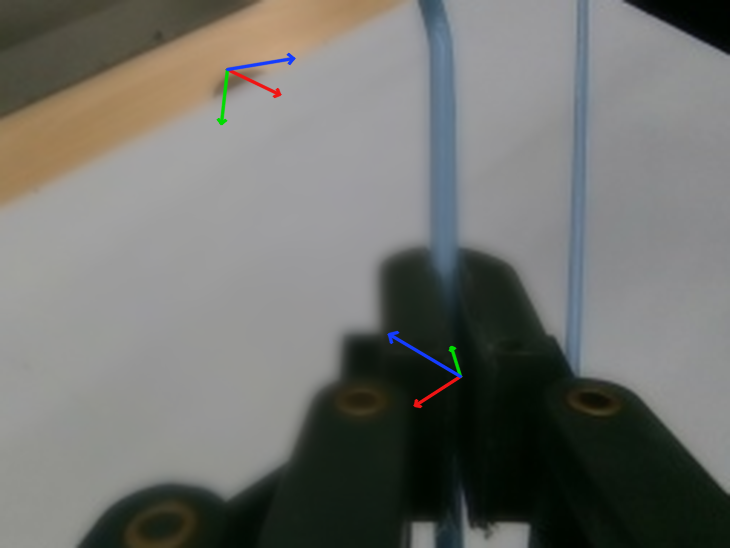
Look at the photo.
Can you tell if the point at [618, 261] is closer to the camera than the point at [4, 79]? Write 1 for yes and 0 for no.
1
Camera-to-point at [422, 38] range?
41.2 cm
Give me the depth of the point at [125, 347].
28.0 cm
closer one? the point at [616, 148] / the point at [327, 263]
the point at [327, 263]
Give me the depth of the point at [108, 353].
27.8 cm
